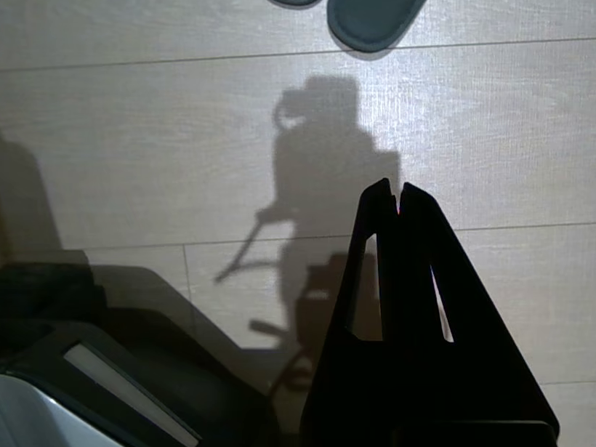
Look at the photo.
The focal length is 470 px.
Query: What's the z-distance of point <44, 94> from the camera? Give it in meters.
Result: 0.527 meters
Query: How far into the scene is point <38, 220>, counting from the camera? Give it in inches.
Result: 22.1 inches
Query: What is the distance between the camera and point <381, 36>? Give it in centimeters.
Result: 44.7 centimeters
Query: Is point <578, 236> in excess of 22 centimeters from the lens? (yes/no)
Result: yes
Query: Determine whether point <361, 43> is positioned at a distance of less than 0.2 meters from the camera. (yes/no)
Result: no
